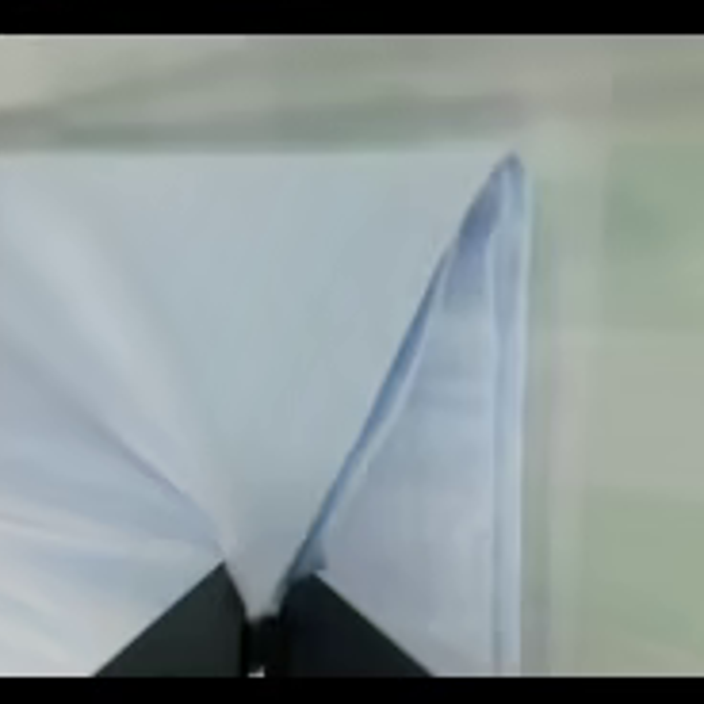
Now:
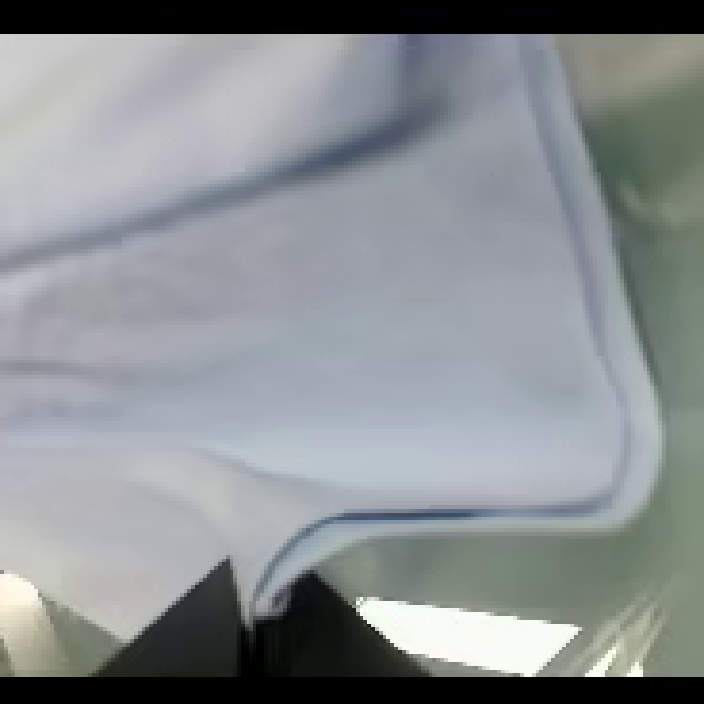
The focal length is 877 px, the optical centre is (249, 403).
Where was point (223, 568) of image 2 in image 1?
on the gripper
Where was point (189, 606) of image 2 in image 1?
on the gripper
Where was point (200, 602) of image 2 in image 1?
on the gripper
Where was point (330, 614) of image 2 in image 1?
on the gripper
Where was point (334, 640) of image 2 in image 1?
on the gripper
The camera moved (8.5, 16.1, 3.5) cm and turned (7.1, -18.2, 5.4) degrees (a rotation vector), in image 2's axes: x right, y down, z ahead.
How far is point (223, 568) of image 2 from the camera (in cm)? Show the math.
In image 1: it moves with the camera, so can't triangulate
Estimated depth ≈ 17.9 cm
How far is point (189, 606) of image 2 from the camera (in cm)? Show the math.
In image 1: it moves with the camera, so can't triangulate
Estimated depth ≈ 15.7 cm
